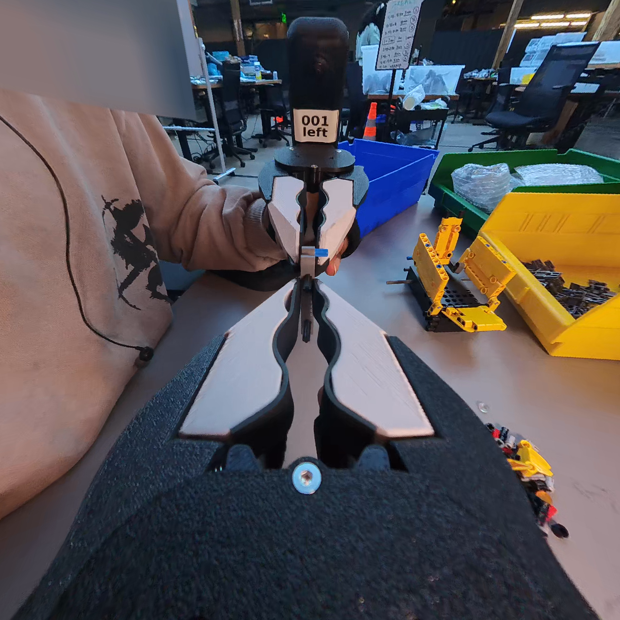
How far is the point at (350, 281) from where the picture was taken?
Close to 15.0 inches.
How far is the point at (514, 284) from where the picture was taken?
Close to 12.0 inches.
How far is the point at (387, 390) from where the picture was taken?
Close to 2.9 inches.
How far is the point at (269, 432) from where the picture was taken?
Close to 2.7 inches.
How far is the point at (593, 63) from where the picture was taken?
Close to 93.3 inches.
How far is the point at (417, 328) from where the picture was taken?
Close to 12.1 inches.
